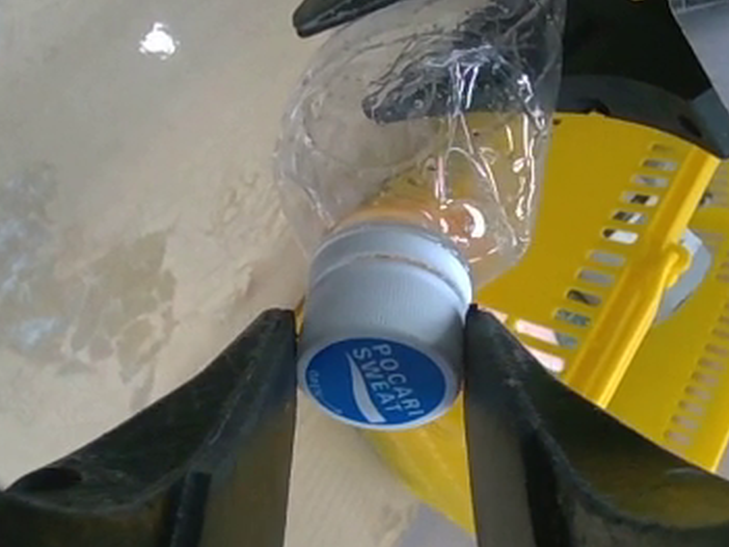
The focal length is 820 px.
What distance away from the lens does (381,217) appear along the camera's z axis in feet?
0.503

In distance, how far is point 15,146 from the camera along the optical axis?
403mm

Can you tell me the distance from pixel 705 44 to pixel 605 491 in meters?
0.070

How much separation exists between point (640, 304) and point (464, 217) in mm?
314

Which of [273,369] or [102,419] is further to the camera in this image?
[102,419]

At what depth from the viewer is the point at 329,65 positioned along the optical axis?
0.181m

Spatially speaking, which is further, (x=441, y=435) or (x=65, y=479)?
(x=441, y=435)

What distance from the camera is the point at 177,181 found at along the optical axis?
19.02 inches

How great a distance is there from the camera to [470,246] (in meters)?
0.160

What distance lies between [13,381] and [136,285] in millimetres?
84

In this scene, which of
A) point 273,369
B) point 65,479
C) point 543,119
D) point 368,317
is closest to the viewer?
point 65,479

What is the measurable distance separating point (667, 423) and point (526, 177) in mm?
606

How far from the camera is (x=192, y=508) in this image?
0.071 m

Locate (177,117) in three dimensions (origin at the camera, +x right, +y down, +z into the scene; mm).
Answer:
(-108, -90, 471)

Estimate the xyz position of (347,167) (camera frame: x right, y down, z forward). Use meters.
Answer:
(-0.003, -0.022, 0.167)

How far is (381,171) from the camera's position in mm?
160

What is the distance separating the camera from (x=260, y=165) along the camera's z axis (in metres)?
0.530

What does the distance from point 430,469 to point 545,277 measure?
0.185 m

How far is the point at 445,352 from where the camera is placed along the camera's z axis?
0.140 metres

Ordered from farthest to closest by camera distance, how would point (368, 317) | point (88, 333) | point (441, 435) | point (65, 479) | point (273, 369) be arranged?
point (441, 435)
point (88, 333)
point (368, 317)
point (273, 369)
point (65, 479)

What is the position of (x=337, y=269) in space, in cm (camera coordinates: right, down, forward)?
(-0.5, -0.1, 14.8)

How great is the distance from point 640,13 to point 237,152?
35.1 centimetres

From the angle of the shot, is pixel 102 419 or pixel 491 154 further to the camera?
pixel 102 419
